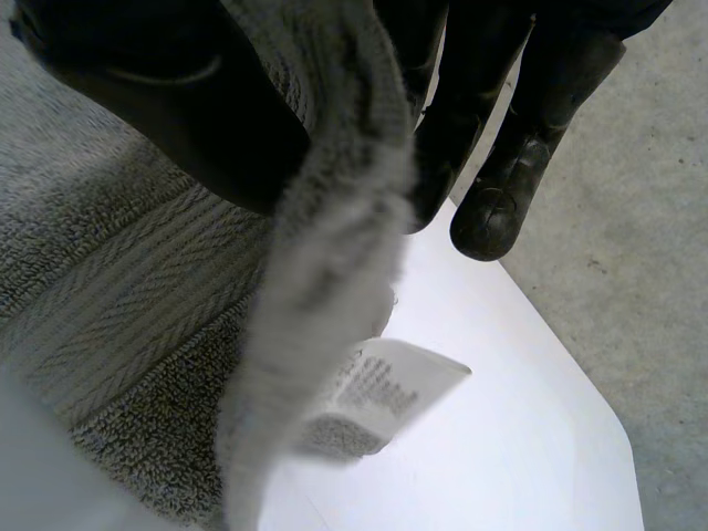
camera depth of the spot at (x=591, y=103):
57.4 centimetres
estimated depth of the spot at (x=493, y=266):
65.2 centimetres
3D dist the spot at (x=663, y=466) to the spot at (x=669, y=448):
3.1 centimetres
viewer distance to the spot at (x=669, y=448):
62.6 centimetres
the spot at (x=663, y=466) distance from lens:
63.5 centimetres
